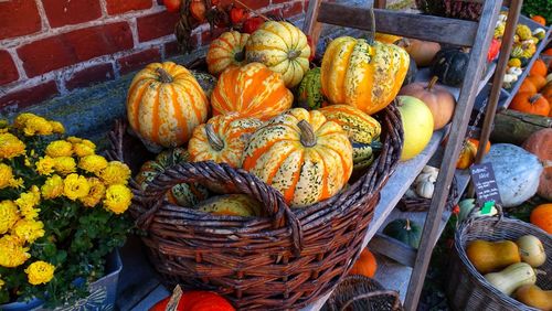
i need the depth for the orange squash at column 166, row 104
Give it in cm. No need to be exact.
Close to 98 centimeters.
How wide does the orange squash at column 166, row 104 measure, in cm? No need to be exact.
Around 13 centimeters, I'd say.
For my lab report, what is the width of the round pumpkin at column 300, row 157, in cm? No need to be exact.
Around 15 centimeters, I'd say.
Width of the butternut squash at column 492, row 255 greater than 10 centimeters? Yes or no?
No.
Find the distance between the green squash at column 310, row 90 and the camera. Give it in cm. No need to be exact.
It's roughly 113 centimeters from the lens.
